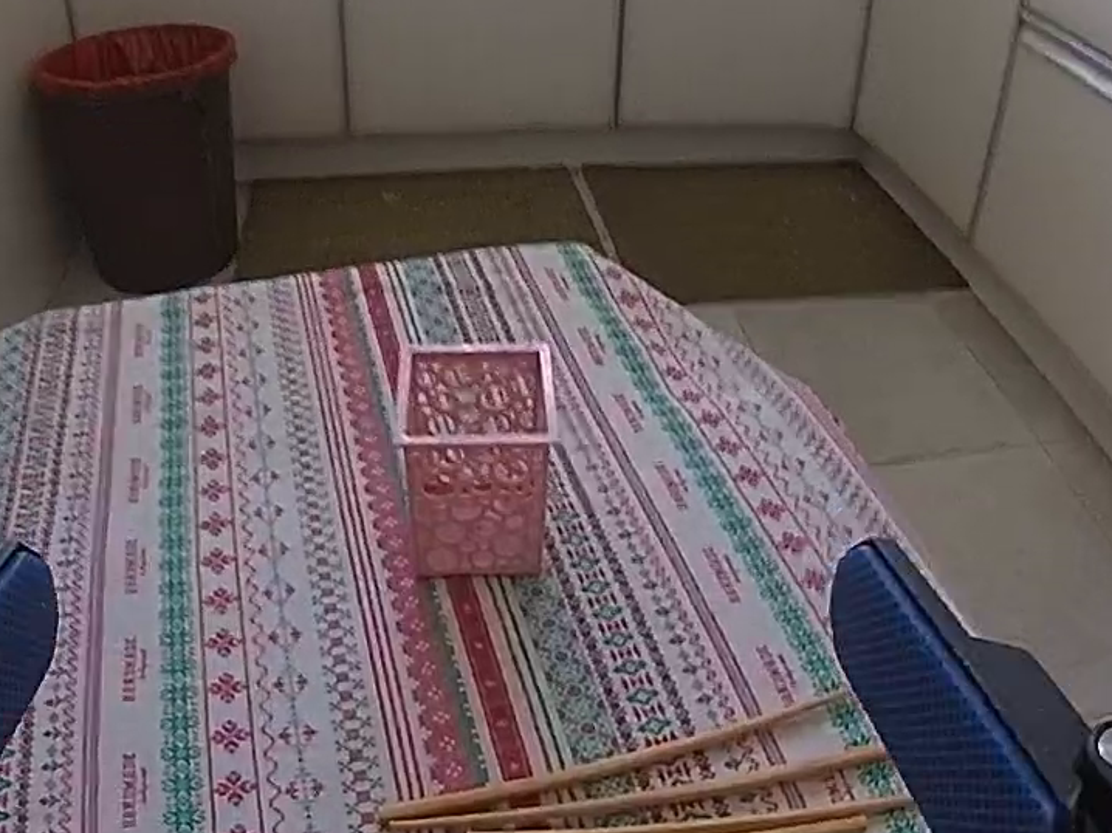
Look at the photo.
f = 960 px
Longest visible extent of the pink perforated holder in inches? 4.8
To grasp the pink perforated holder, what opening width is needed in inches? 2.7
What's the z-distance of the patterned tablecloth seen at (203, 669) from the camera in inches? 17.2
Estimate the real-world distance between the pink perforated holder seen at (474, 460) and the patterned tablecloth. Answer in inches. 6.8
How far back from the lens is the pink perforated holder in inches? 17.4
